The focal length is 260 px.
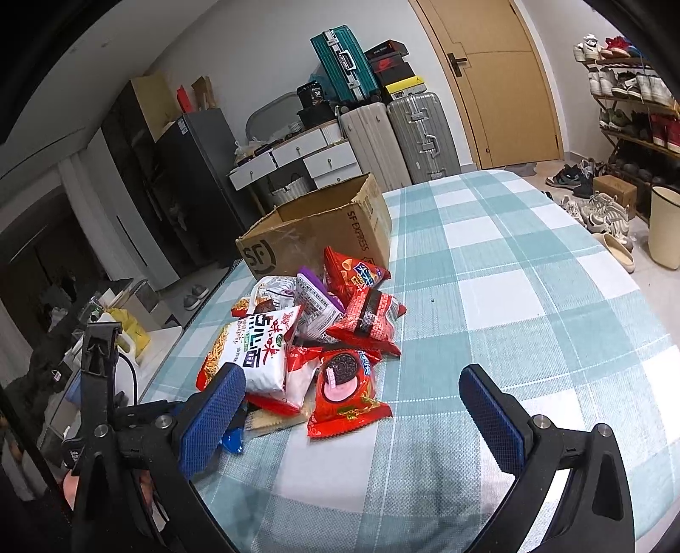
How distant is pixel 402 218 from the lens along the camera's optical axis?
51.0 centimetres

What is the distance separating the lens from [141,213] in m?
2.514

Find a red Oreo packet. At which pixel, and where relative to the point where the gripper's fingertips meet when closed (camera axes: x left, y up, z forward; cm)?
(347, 389), offset (0.6, -4.0, 7.1)

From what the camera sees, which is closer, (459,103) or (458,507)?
(458,507)

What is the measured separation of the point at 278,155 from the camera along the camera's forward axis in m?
1.772

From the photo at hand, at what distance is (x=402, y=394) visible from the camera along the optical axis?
21.4cm

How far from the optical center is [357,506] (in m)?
0.145

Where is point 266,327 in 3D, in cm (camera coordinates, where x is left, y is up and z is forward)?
(7.8, -3.0, 22.7)

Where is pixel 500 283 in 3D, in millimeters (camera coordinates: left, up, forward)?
(-171, 13, 271)

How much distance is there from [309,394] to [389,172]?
1.809 metres

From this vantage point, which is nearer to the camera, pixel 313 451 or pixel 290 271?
pixel 313 451

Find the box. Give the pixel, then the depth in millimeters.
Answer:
(323, 234), 339 millimeters

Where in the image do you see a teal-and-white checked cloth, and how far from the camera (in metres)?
(531, 298), 0.233 metres

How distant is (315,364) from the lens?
247 mm

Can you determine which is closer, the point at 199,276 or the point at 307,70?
the point at 307,70

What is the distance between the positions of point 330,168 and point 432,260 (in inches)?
67.81

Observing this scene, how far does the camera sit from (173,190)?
2178 mm

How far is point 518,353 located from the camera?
19.5 centimetres

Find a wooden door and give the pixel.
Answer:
[497,81]

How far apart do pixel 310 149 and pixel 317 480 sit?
200.6 cm

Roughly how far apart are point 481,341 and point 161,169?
3.263m
